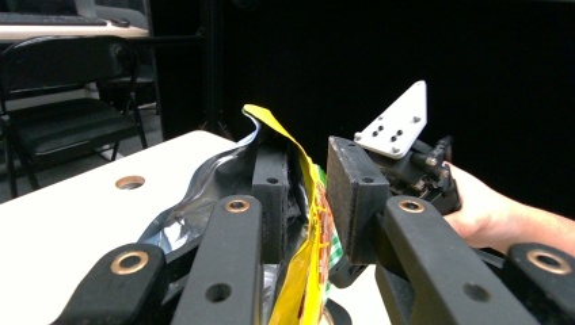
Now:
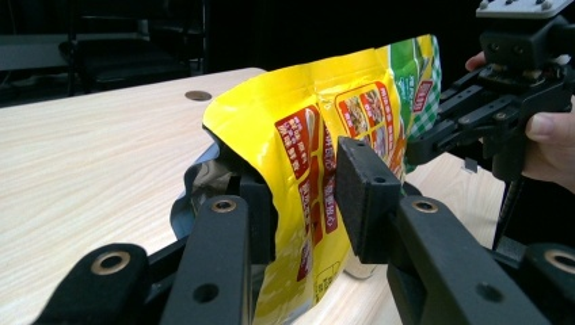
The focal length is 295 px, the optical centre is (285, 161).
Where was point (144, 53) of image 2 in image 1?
[90, 114]
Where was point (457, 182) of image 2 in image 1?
hidden
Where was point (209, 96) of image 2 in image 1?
[143, 181]
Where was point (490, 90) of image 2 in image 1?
hidden
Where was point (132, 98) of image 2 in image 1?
[51, 201]
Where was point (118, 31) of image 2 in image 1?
[63, 91]
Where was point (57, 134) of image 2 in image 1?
out of view
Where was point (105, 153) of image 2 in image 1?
out of view
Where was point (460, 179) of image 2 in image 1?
hidden
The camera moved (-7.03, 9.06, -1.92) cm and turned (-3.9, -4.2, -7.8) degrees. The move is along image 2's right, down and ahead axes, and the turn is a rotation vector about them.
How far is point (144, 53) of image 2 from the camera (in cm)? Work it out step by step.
In image 1: (90, 114)
Lens distortion: small
Corrected for the turn = (90, 114) rotated by (3.9, 4.2, 7.8) degrees = (126, 72)
Shift in y = 72 - 53 = 19 px
Pixels from centre = 72 - 161 = -89 px
Depth = (focal length × move down - pixels from centre × move ahead) / shift = (295 × 9.06 - (-89) × (-1.92)) / 19 = (2672.7 - 170.88) / 19 = 2501.82 / 19 = 131.7 cm
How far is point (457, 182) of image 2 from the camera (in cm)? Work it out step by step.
In image 1: hidden, so can't triangulate
Depth ≈ 47.4 cm
